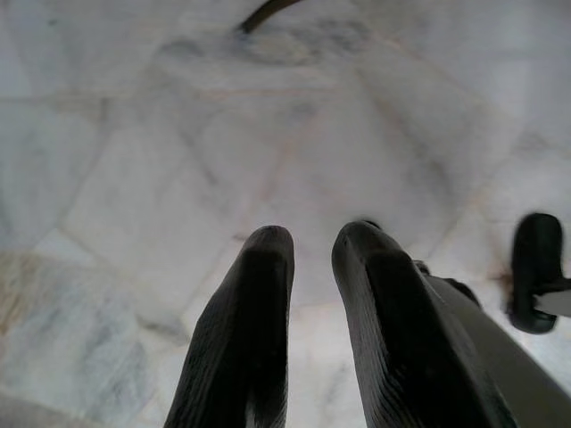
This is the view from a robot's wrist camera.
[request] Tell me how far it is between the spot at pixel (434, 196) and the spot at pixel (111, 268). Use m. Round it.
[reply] around 0.62 m
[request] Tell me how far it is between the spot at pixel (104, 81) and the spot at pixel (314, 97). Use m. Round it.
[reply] around 0.49 m
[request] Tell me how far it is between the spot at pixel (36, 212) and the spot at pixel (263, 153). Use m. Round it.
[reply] around 0.53 m
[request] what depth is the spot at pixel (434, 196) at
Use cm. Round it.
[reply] around 61 cm
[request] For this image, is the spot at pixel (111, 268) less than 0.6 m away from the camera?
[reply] no
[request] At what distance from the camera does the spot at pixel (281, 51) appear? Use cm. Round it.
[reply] around 64 cm
